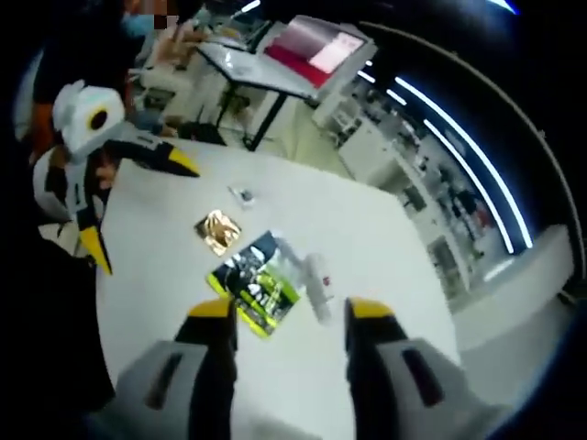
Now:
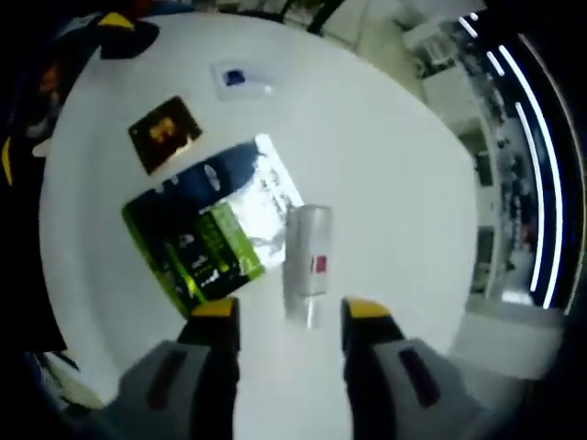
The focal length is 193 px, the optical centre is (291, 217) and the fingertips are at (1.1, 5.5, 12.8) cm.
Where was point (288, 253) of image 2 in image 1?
[307, 284]
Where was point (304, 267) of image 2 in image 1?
[318, 285]
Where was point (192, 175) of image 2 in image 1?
[246, 253]
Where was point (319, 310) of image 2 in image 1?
[333, 309]
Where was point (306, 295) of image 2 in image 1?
[325, 299]
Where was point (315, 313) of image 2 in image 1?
[333, 312]
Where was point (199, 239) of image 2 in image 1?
[261, 286]
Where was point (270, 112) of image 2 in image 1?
[272, 214]
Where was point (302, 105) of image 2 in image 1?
[286, 207]
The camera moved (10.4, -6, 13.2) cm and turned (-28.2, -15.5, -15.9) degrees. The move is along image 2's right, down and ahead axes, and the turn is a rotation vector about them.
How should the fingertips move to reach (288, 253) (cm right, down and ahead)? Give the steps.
In image 1: (307, 284)
Lens distortion: small
With the camera's turn undone = (307, 284) rotated by (28.2, 15.5, 15.9) degrees = (354, 197)
Disparity in x = 354 − 288 = 66 px
Pixels from centre = 354 − 291 = 63 px
Depth = (focal length × move right − pixels from centre × move ahead) ÷ disparity = (193 × 10.4 − 63 × 13.2) ÷ 66 = (2007.2 − 831.6) ÷ 66 = 1175.6 ÷ 66 = 17.8 cm
Right of the camera = (x − centre x) × depth ÷ focal length = (288 − 291) × 17.8 ÷ 193 = -0.3 cm
Down from the camera = (y − centre y) × depth ÷ focal length = (253 − 217) × 17.8 ÷ 193 = 3.3 cm
Offset = (right, down, depth) − fingertips = (-0.3, 3.3, 17.8) − (1.1, 5.5, 12.8) = (-1.4, -2.2, 5.0) cm
Between the fingers? no
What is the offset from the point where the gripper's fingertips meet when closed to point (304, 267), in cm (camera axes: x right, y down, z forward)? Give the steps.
In image 1: (318, 285)
Lens distortion: too large to triangulate
Estimated depth ≈ 16.2 cm
Right of the camera = (x − centre x) × depth ÷ focal length = (304 − 291) × 16.2 ÷ 193 = 1.1 cm
Down from the camera = (y − centre y) × depth ÷ focal length = (267 − 217) × 16.2 ÷ 193 = 4.2 cm
Offset = (right, down, depth) − fingertips = (1.1, 4.2, 16.2) − (1.1, 5.5, 12.8) = (0.0, -1.3, 3.4) cm
Between the fingers? no
